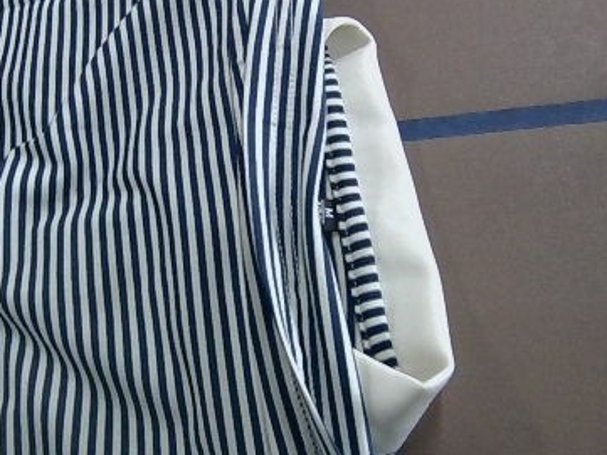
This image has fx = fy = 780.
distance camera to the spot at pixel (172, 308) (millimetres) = 299
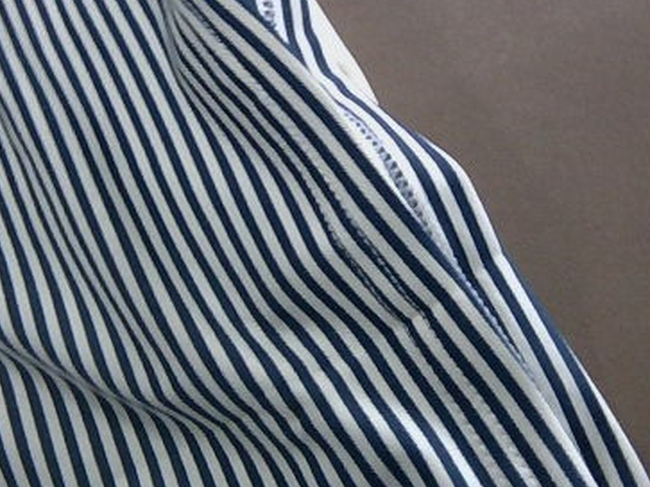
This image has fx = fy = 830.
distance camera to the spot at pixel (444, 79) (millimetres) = 241
